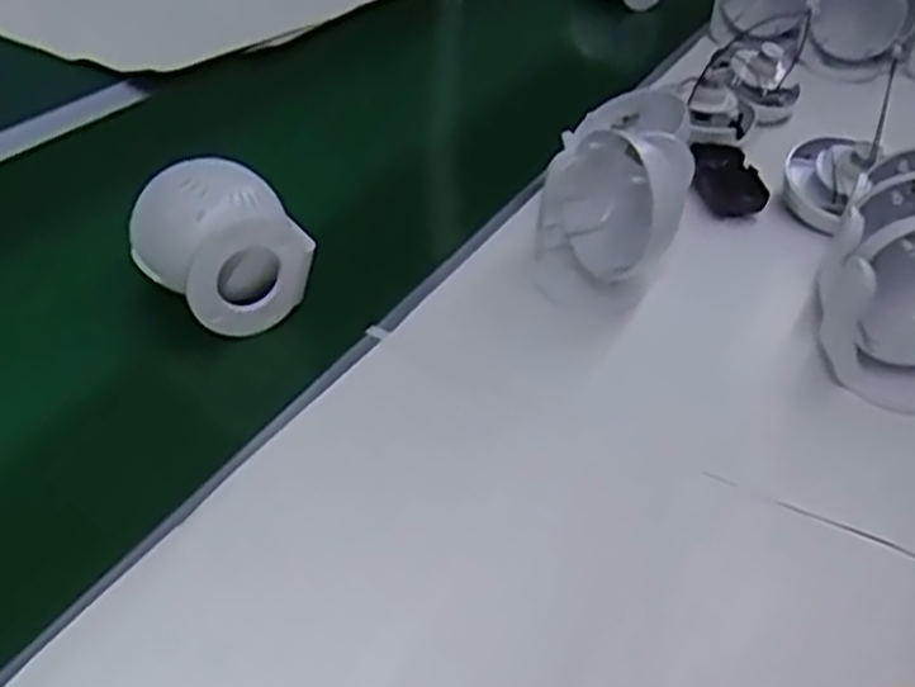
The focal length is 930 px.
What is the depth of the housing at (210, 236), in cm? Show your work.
Edge pixels: (151, 178), (295, 306)
True size ≈ 13.8 cm
Apparent size = sqrt((295 - 151)^2 + (306 - 178)^2) = 193 px
Depth = focal length * true size / apparent size = 930 * 13.8 / 193 = 66.5 cm
